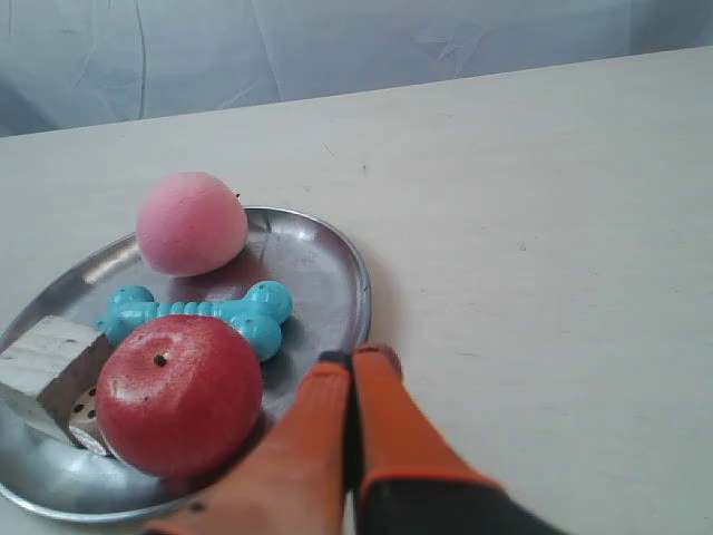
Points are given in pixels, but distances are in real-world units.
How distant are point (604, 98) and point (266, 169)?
1.113 feet

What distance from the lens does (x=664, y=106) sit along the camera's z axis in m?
0.509

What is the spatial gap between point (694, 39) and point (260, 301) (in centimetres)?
65.6

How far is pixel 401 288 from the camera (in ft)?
1.254

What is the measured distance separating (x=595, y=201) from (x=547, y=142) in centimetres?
10.0

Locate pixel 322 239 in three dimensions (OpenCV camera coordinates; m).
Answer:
(-0.026, -0.005, 0.431)

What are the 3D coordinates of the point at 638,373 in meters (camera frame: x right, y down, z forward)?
(0.153, 0.069, 0.298)

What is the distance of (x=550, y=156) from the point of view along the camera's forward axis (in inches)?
18.81

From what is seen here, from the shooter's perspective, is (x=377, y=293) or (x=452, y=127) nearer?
(x=377, y=293)

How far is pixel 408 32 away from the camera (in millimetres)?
733

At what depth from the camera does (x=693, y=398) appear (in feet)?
0.923

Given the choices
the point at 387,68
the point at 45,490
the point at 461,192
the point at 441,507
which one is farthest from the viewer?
the point at 387,68

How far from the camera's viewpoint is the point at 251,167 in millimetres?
565

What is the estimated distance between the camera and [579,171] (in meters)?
0.454

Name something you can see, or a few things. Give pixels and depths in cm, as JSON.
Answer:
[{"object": "apple", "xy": [179, 392], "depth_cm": 24.3}]

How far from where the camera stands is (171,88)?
2.735 ft

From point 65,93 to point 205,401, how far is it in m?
0.781

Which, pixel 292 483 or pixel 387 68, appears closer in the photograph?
pixel 292 483
